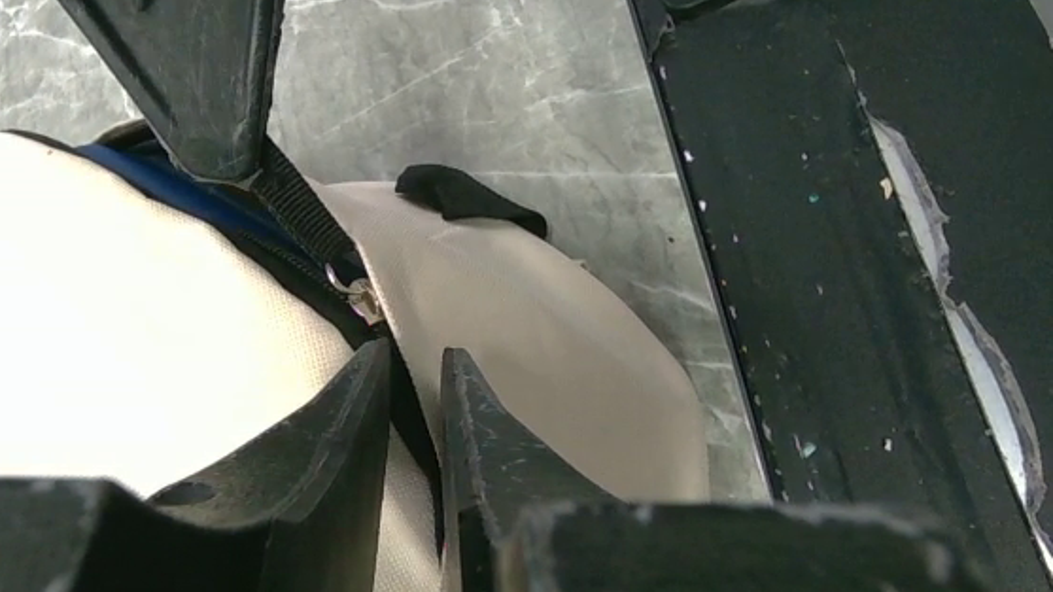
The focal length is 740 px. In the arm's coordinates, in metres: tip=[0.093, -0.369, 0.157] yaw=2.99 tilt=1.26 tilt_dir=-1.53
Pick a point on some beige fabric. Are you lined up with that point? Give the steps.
Beige fabric: pixel (89, 335)
Where the gripper would land if it went straight down: (531, 402)
Error right in the image ≈ -0.085 m
Error up in the image ≈ 0.012 m
Image right, in the arm's axes = (cos(yaw), sin(yaw)) = (cos(2.99), sin(2.99)) = (-0.989, 0.151)
Image up, in the arm's axes = (-sin(yaw), cos(yaw)) = (-0.151, -0.989)
Move = error right · image right + error up · image up = -0.085 · (-0.989, 0.151) + 0.012 · (-0.151, -0.989) = (0.082, -0.025) m
New position = tip + move = (0.093, -0.369) + (0.082, -0.025) = (0.175, -0.394) m
Distance to move = √(0.082² + (-0.025)²) = 0.086 m
Lined up (within 0.02 m)? 0.086 ≥ 0.02, so no
